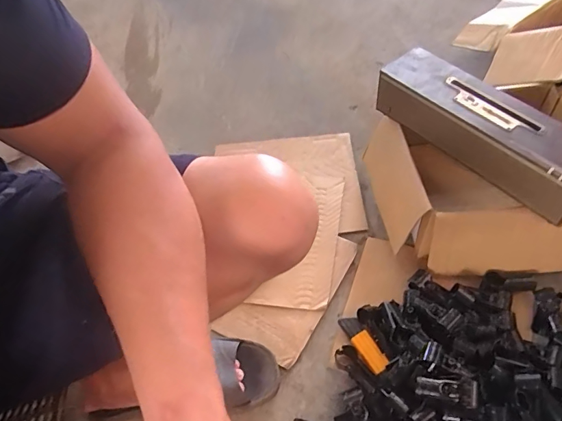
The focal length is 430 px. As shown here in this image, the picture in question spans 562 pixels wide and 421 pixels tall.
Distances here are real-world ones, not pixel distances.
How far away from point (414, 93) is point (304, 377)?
0.50 m

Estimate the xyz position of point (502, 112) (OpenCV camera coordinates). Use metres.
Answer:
(0.348, -0.154, 0.664)

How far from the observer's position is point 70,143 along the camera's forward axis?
1.081ft

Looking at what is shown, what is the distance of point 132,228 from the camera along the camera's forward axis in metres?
0.32

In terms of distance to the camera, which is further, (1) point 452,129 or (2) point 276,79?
(2) point 276,79

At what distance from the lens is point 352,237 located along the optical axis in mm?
815

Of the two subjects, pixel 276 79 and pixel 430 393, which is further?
pixel 276 79

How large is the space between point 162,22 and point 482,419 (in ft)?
4.55

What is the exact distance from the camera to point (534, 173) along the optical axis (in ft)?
1.97

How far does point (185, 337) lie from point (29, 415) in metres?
0.29

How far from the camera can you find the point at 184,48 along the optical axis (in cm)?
133.7

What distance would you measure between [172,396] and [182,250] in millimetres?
103

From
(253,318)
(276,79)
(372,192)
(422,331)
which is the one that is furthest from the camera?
(276,79)

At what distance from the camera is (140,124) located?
36.3 centimetres

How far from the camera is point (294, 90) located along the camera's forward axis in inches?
41.96

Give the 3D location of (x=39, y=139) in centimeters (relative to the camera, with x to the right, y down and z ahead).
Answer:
(-17.3, -5.0, 32.7)

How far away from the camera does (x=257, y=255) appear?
1.272 ft

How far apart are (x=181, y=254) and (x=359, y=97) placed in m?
0.82

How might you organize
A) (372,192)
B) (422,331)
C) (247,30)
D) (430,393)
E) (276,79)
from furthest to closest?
1. (247,30)
2. (276,79)
3. (372,192)
4. (422,331)
5. (430,393)

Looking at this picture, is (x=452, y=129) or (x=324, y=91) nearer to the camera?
(x=452, y=129)

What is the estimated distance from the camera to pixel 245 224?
0.37 metres

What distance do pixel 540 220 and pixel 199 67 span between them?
97.4 cm

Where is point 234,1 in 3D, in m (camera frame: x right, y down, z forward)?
(-0.148, -0.678, 1.462)
